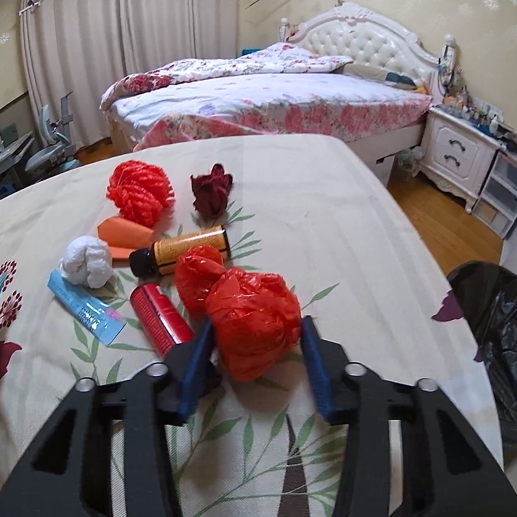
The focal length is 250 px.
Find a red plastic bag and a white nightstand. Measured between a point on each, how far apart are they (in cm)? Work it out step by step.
Red plastic bag: at (255, 314), depth ~ 9.5 cm
White nightstand: at (458, 159), depth ~ 110.6 cm
Offset in the image plane ~ 143.8 cm
Depth offset = 110.6 - 9.5 = 101.1 cm
Total distance = sqrt(offset in the image plane**2 + depth offset**2) = sqrt(143.8**2 + 101.1**2) = 175.8 cm
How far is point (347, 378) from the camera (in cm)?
7.1
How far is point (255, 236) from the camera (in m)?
0.189
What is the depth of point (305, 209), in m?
0.210
